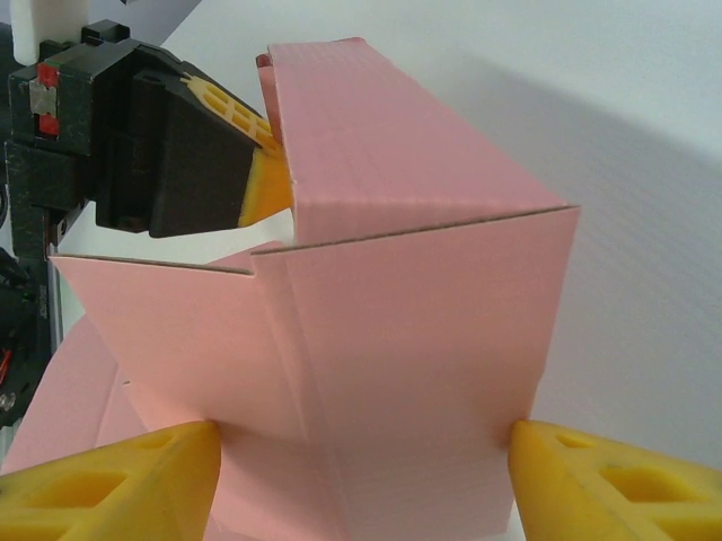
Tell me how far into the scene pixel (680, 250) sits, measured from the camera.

roughly 15.8 centimeters

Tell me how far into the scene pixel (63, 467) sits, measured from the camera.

roughly 7.0 centimeters

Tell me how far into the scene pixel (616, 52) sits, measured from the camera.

roughly 20.4 centimeters

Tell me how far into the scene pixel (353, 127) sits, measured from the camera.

roughly 9.2 centimeters

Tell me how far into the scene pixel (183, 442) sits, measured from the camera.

roughly 7.9 centimeters

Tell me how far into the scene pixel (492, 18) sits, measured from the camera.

roughly 25.6 centimeters

